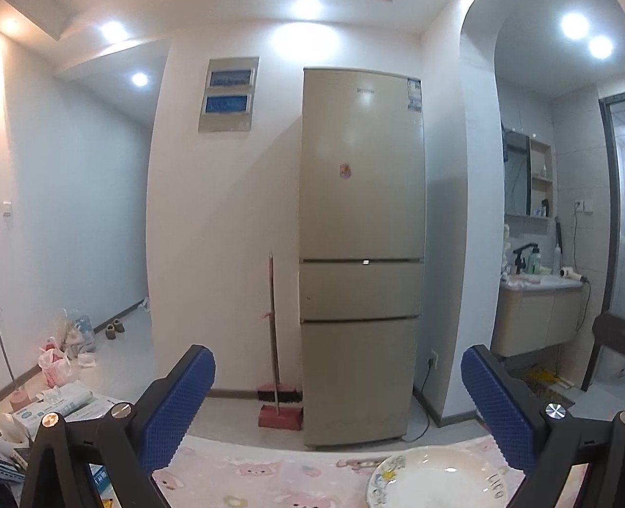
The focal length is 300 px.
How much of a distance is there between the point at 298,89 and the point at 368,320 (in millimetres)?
1331

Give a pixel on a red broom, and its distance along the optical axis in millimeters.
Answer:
(276, 369), 1426 millimeters

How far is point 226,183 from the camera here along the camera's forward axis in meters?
1.590

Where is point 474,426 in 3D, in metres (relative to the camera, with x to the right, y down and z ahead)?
(0.909, 0.991, 1.314)

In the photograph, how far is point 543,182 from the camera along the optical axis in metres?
1.693

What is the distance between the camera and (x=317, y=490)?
1.083ft

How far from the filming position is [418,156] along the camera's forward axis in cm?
114.5

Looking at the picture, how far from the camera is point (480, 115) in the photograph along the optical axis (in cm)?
121.2

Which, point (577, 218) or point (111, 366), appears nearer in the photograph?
point (577, 218)

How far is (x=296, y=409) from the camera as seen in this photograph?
1492 millimetres

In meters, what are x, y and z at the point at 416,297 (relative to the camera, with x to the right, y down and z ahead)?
(0.439, 0.186, 1.201)

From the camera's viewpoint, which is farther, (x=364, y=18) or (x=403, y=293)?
(x=364, y=18)

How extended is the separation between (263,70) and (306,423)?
1.928m

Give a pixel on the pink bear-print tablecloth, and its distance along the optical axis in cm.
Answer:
(261,490), 32.5 cm

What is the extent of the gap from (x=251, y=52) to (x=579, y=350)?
3.046 metres

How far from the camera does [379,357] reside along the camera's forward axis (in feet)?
3.957

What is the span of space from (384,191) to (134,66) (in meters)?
2.282

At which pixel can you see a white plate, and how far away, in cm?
(435, 496), 29.3 cm

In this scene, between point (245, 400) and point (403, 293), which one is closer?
point (403, 293)

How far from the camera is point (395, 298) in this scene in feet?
3.911

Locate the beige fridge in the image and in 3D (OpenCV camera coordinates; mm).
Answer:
(362, 248), at (195, -20, 1163)
